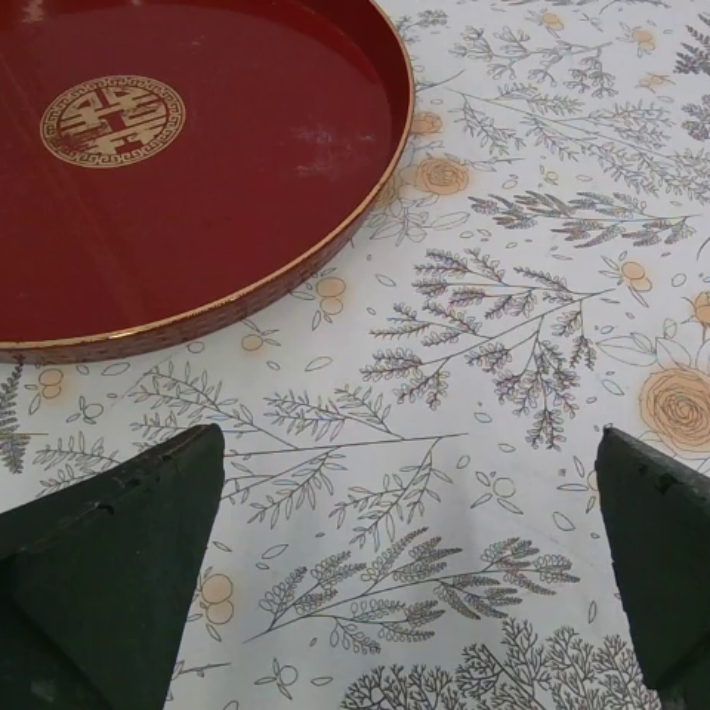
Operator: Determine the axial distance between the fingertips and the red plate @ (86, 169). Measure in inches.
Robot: 7.2 in
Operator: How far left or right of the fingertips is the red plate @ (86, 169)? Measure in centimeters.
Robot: 15.5 cm to the left
